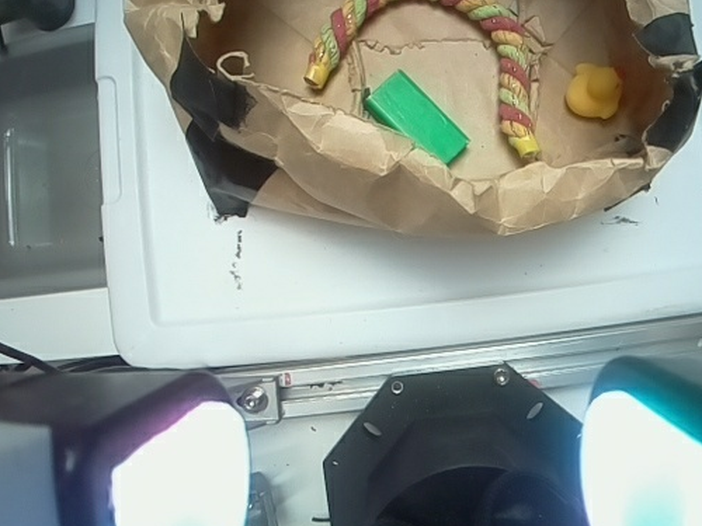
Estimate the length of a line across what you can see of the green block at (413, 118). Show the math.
Real size ~ 6.3 cm
Edge pixels: (379, 86), (457, 159)
Size in the image = sqrt((457 - 379)**2 + (159 - 86)**2) = 107 px
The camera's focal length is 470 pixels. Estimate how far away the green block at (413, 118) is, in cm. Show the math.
Distance from the camera = focal length * real size / size in the image = 470 * 6.3 / 107 = 27.7 cm
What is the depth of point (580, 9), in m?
0.284
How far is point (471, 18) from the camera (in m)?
0.288
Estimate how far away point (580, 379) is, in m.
0.277
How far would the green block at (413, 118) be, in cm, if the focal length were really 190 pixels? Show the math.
Distance from the camera = focal length * real size / size in the image = 190 * 6.3 / 107 = 11.2 cm
